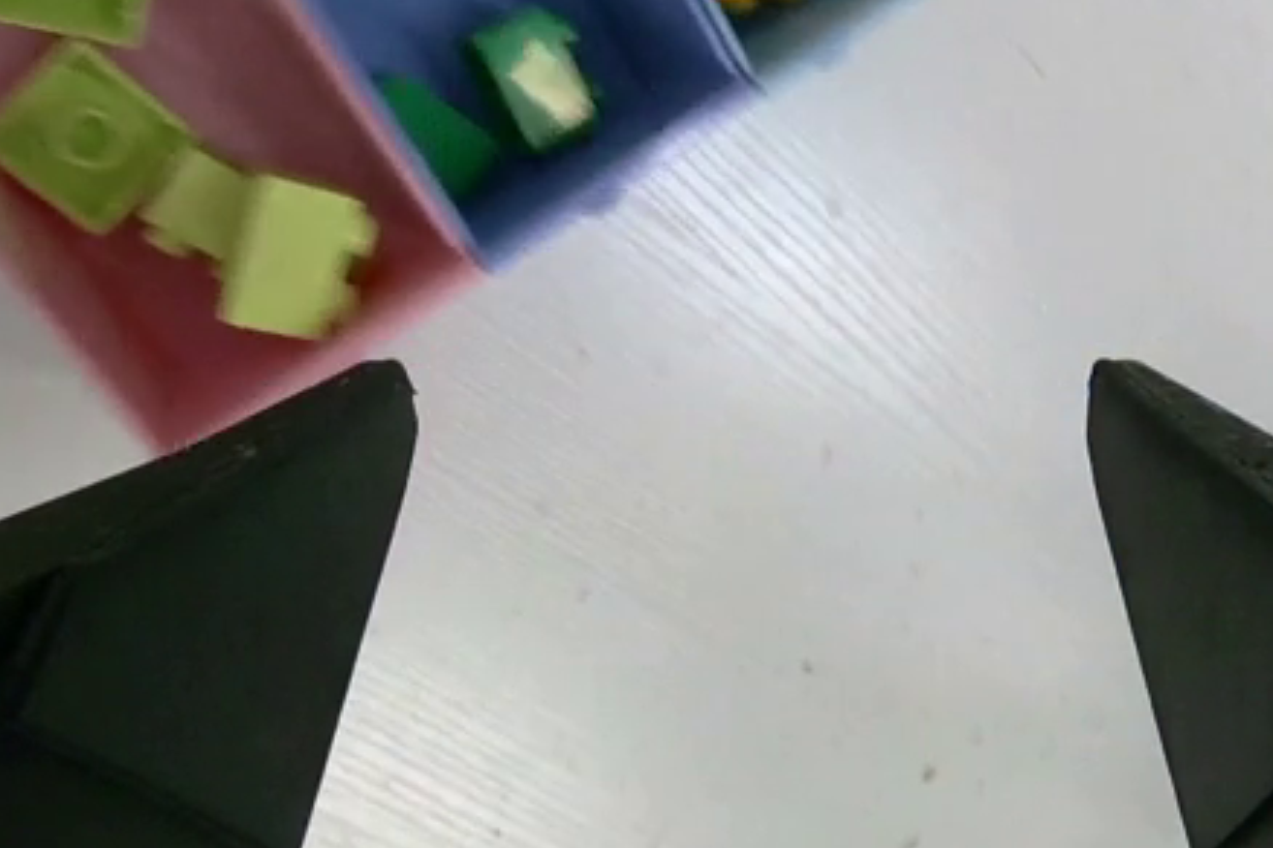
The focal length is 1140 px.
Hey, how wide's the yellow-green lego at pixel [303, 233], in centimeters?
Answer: Just about 2.3 centimeters.
